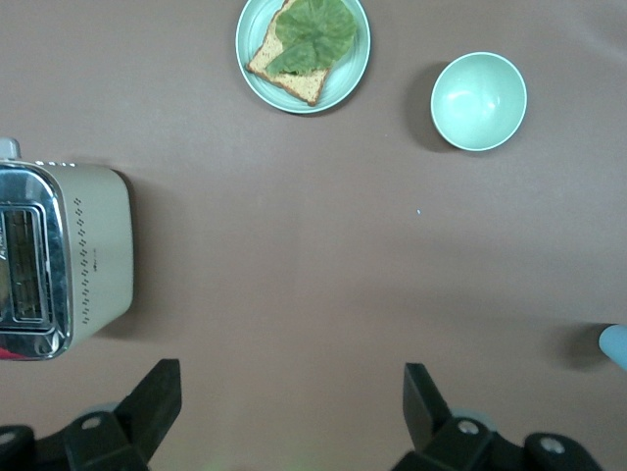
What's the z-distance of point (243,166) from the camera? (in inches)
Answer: About 24.1 inches
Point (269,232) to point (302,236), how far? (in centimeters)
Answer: About 5.4 centimeters
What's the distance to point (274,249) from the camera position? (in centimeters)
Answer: About 63.3 centimeters
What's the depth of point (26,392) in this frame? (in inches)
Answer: About 27.1 inches
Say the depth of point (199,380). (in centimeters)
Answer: About 67.5 centimeters
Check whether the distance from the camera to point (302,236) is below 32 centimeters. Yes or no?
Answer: No
